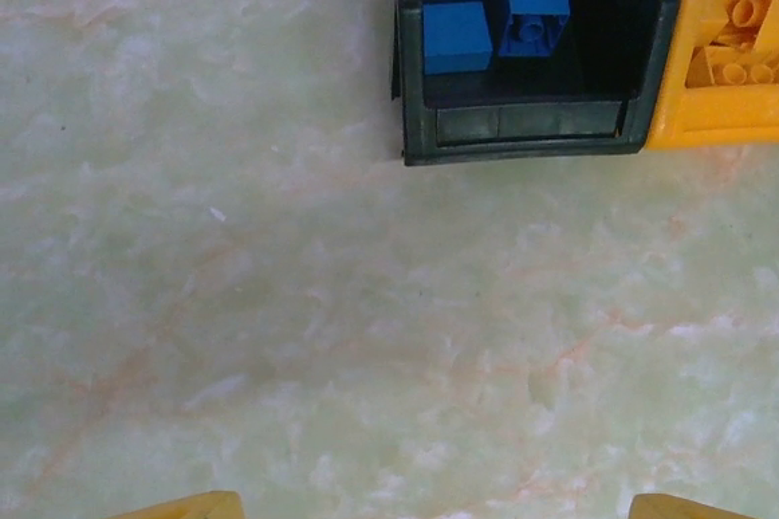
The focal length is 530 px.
If the gripper slid straight sideways into the blue brick at (528, 27), which side of the blue brick at (528, 27), as the camera sees it, would not take the hit, left or right? Return JSON.
Answer:
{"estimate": "right"}
Does the orange bin at (760, 70) come before or after the image centre in a right-to-left scan? Return JSON.
Answer:
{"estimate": "before"}
